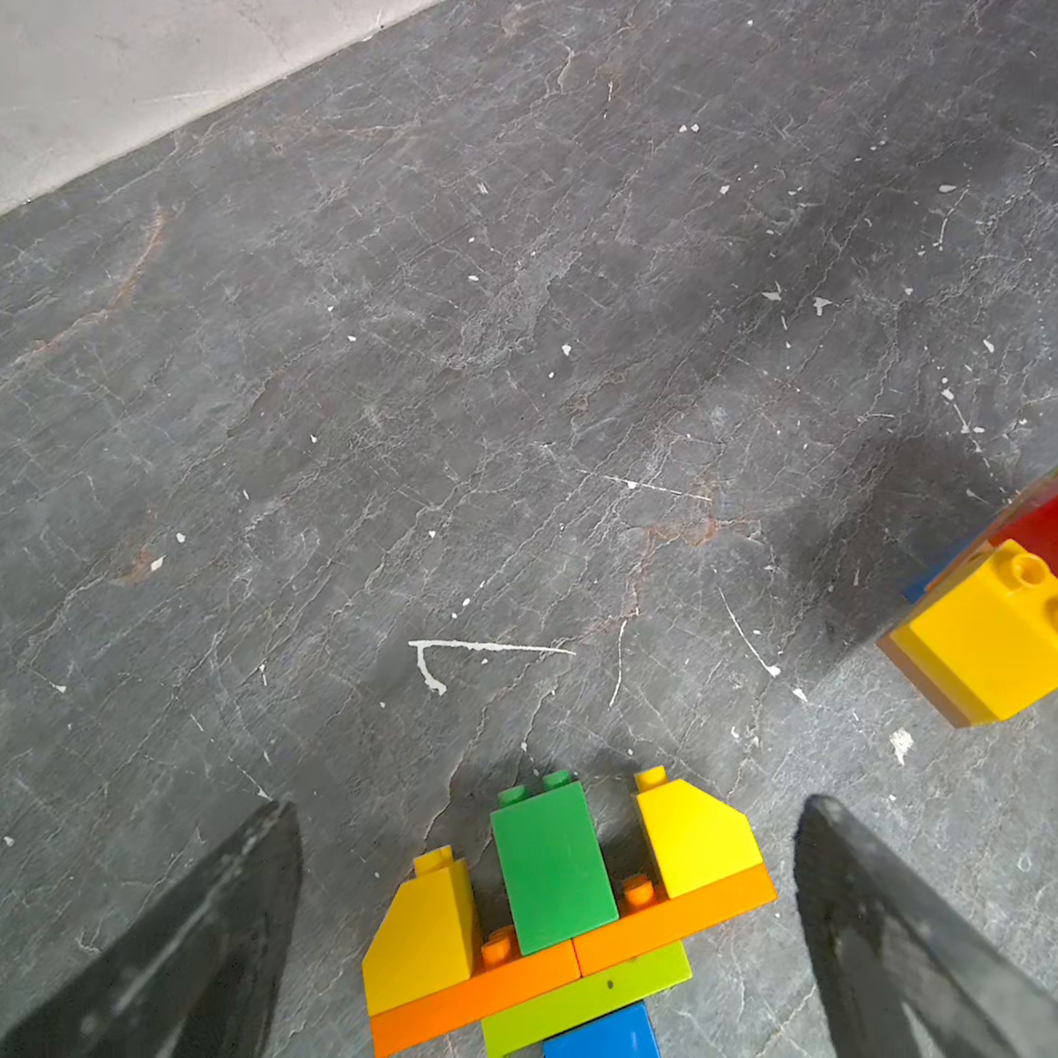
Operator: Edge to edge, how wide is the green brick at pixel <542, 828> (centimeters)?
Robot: 3.1cm
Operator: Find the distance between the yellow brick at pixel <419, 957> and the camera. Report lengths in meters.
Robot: 0.177m
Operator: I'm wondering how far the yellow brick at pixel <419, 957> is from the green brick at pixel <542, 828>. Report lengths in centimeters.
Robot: 4.9cm
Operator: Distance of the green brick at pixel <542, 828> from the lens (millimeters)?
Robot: 189mm
